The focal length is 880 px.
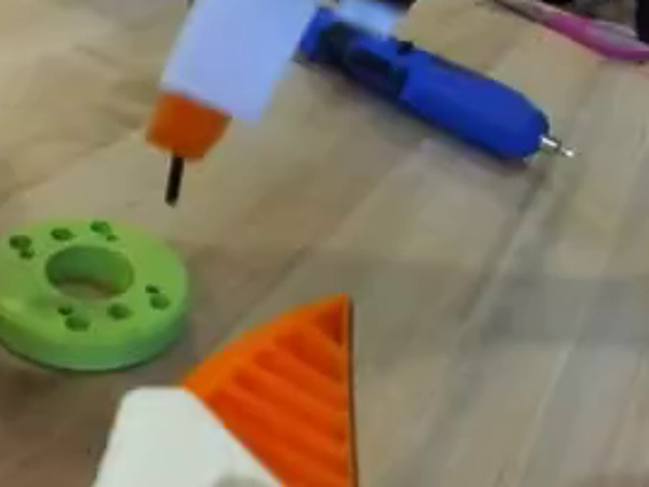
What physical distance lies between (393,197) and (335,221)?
5.6 cm

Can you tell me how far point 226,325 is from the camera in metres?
0.41

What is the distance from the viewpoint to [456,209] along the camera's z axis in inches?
21.85

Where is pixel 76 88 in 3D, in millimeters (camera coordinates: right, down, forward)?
(-154, -96, 561)

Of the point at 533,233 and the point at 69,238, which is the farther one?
the point at 533,233

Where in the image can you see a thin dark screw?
[173,180]

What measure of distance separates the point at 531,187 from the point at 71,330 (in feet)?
1.15

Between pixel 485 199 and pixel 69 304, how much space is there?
0.30 metres

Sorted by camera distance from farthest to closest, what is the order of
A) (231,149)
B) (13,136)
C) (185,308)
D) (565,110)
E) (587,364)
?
1. (565,110)
2. (231,149)
3. (13,136)
4. (587,364)
5. (185,308)

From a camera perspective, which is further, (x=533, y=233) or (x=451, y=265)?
(x=533, y=233)

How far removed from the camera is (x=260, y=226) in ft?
1.60

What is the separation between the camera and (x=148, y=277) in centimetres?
39.8

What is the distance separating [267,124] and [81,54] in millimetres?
134

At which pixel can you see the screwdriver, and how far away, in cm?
[420,78], 62.2 cm

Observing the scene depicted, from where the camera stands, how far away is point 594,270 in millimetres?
537

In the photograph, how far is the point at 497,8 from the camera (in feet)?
2.93

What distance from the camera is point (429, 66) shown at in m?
0.62

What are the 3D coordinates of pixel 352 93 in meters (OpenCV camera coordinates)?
(0.021, -0.110, 0.655)

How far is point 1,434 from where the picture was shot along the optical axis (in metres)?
0.33
